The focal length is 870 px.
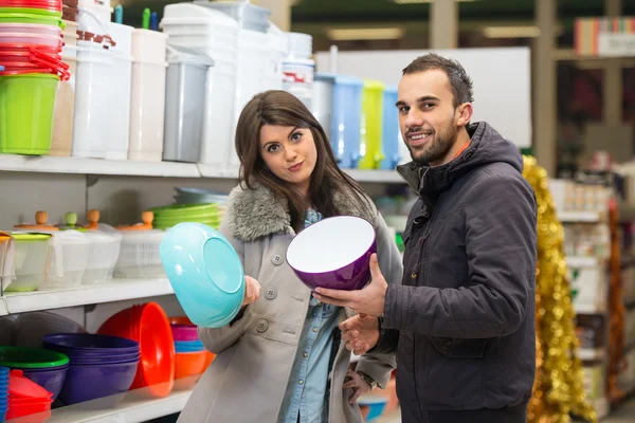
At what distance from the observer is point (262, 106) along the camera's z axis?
2.35 metres

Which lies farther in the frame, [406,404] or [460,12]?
[460,12]

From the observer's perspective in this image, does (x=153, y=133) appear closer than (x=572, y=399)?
Yes

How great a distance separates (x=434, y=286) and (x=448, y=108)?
1.40 ft

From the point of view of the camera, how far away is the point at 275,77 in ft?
10.5

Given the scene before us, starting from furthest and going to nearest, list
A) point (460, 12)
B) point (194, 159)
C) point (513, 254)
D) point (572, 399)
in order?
point (460, 12) > point (572, 399) > point (194, 159) > point (513, 254)

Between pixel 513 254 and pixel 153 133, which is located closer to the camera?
pixel 513 254

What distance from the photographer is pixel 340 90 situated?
3578 mm

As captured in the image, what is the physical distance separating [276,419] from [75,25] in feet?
4.05

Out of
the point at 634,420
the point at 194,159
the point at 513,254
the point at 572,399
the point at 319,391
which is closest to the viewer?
the point at 513,254

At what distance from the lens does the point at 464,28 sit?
12250mm

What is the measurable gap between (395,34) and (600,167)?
541cm

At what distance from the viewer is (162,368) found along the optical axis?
291 centimetres

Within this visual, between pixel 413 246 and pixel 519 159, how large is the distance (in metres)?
0.33

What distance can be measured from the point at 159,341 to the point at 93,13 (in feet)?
3.64

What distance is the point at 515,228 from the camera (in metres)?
1.90

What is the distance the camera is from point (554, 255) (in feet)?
15.1

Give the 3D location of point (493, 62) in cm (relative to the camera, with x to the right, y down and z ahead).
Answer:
(91, -77, 450)

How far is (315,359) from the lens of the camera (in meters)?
2.36

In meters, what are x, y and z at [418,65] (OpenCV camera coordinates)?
(0.25, -0.36, 2.10)

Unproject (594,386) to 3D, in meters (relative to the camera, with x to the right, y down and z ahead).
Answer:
(2.10, 1.33, 6.59)

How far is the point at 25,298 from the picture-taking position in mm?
2256

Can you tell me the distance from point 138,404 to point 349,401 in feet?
2.26
